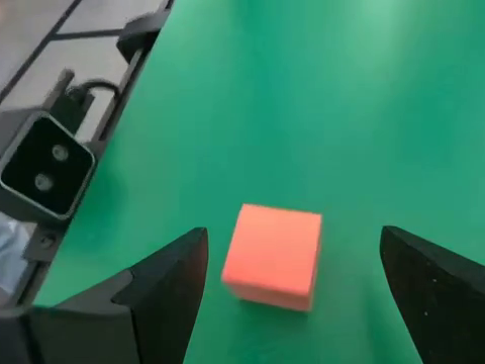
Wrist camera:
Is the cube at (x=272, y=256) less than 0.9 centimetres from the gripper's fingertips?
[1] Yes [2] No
2
